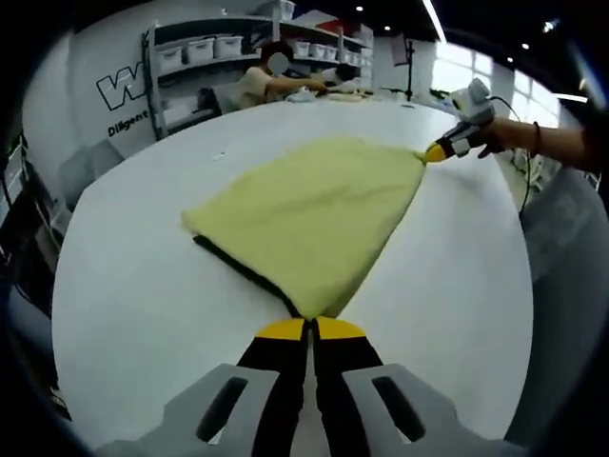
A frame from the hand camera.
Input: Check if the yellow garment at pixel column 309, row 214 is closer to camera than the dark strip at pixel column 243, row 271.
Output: no
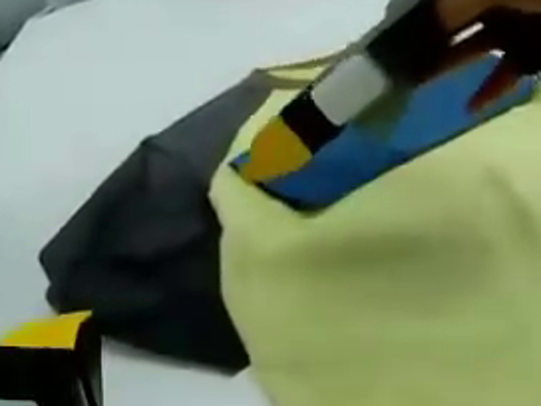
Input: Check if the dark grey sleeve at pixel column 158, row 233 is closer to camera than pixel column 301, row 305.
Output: no
